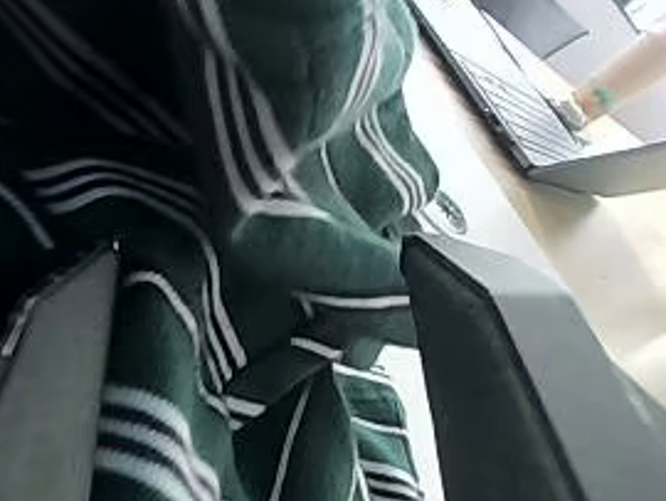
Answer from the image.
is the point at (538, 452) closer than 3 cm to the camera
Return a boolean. false
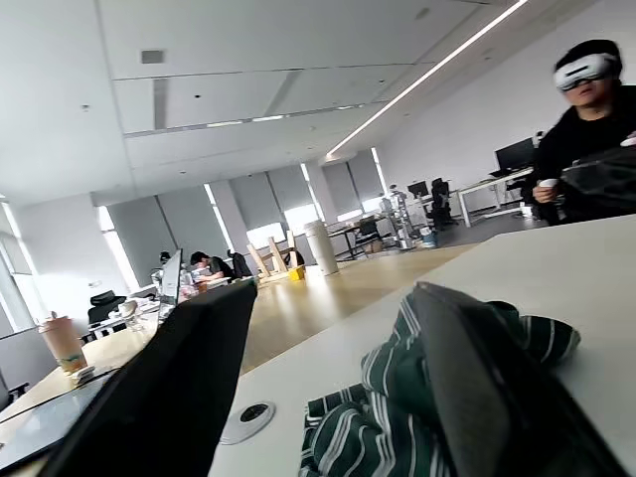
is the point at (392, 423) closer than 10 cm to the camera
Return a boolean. false
